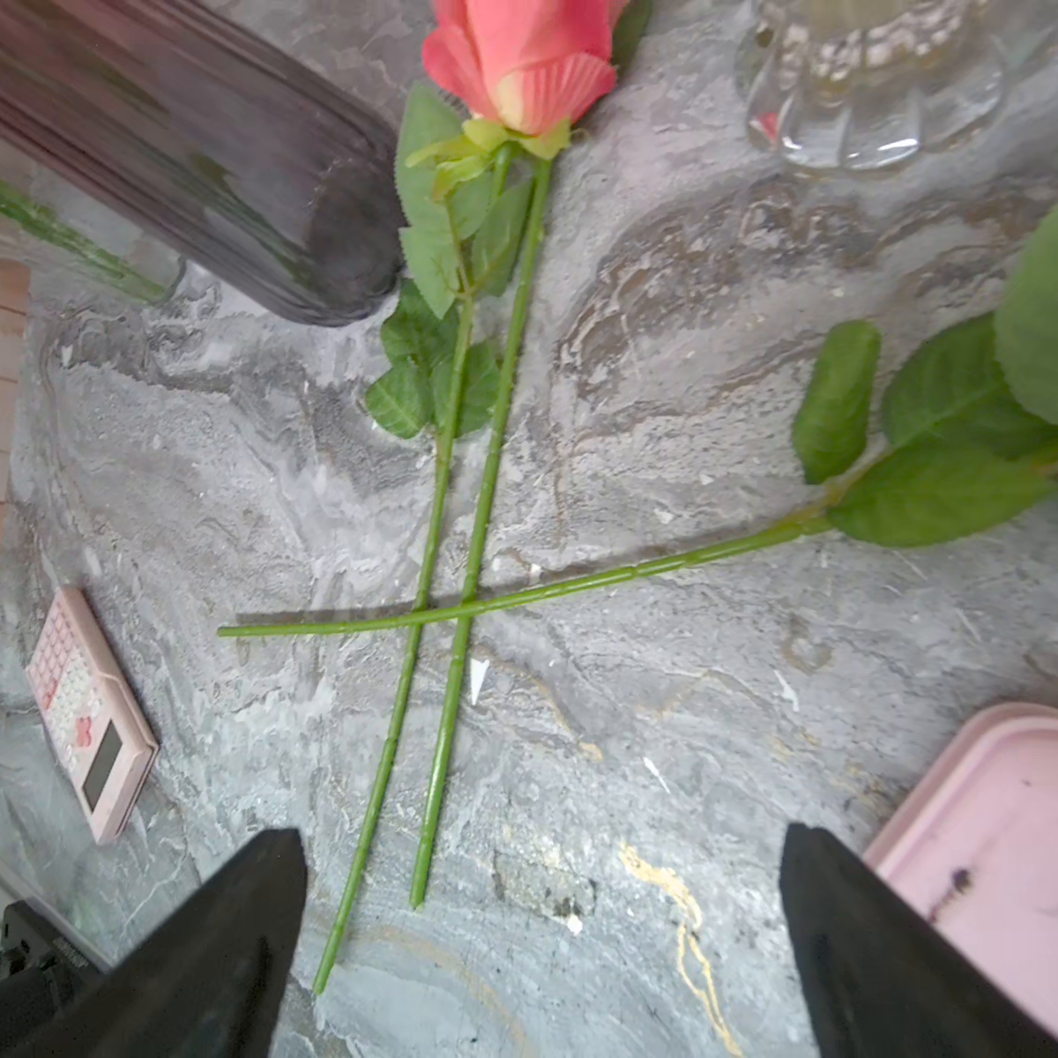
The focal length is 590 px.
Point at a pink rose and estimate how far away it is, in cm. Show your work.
Pixel: (519, 56)
Edge pixels: (426, 68), (613, 68)
Apparent size = 613 − 426 = 187 px
Physical size ≈ 6.8 cm
Distance from the camera = focal length × physical size / apparent size = 590 × 6.8 / 187 = 21.5 cm
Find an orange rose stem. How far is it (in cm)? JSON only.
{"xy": [542, 167], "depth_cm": 24.9}
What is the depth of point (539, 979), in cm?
23.4
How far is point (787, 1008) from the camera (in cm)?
18.8
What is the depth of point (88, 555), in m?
0.460
